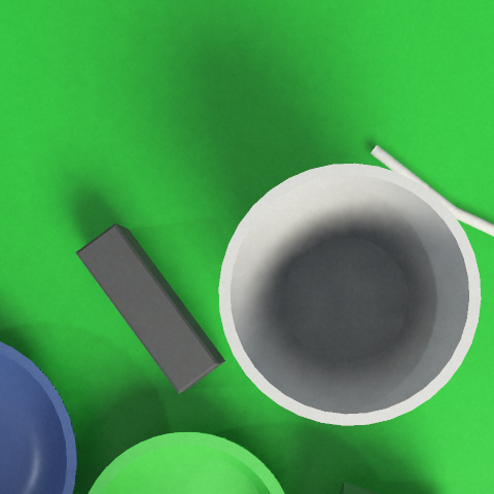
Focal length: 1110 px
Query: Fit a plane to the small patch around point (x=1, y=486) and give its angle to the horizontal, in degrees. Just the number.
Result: 0
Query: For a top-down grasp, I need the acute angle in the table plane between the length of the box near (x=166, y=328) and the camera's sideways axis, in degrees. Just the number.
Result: 54
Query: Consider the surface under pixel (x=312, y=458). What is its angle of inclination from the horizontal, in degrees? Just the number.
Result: 0
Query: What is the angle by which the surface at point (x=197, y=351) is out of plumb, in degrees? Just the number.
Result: 90
